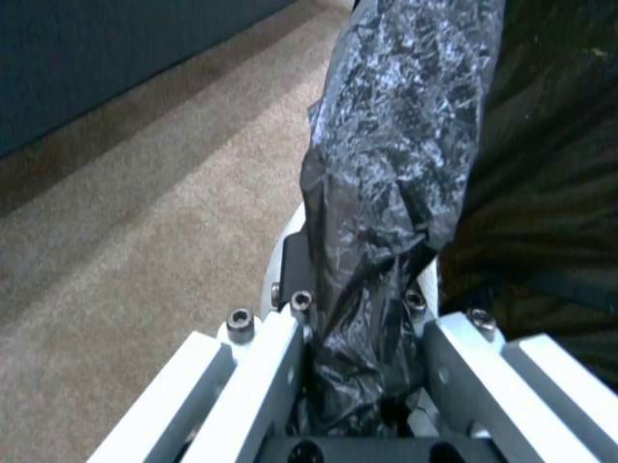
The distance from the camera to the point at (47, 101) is 324 mm.
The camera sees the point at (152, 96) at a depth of 642 mm.
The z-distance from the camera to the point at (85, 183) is 517 mm.
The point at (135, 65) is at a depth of 386 mm.
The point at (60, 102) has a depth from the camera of 333 mm.
